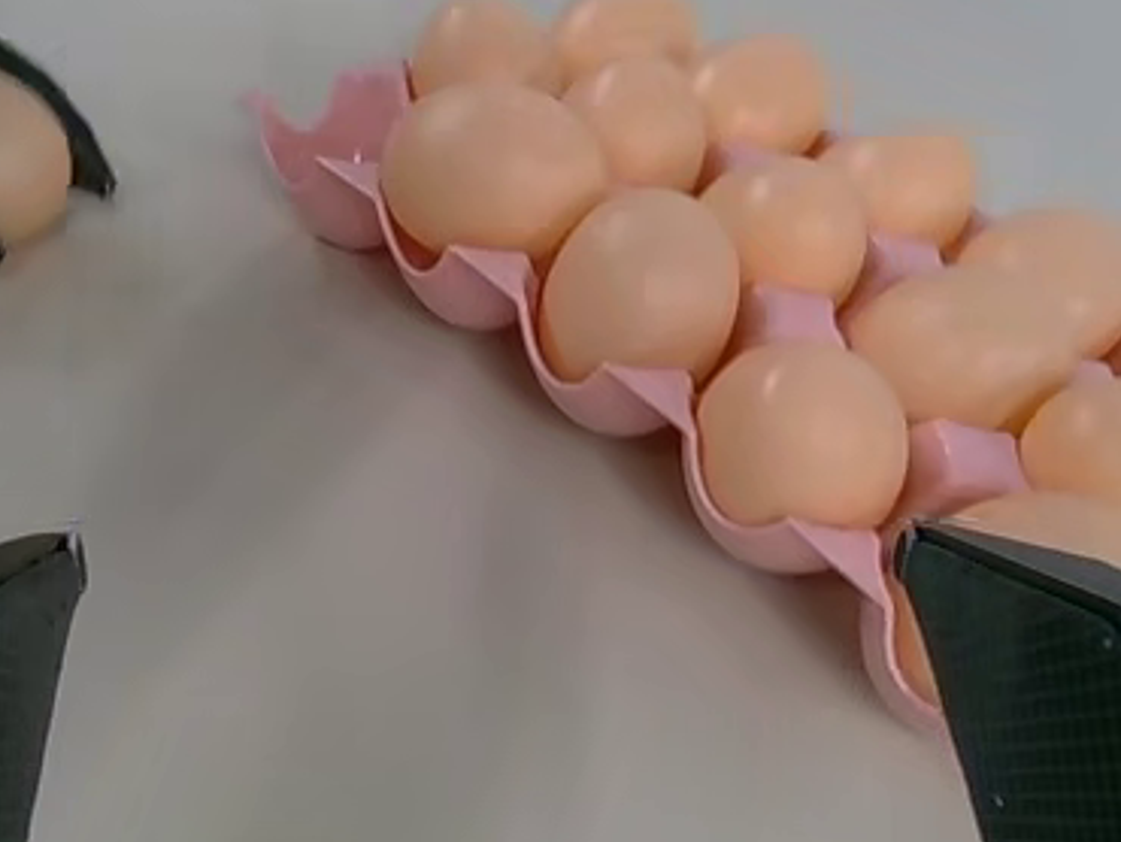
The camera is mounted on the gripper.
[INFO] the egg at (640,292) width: 4.0 centimeters
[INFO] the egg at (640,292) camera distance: 24.3 centimeters
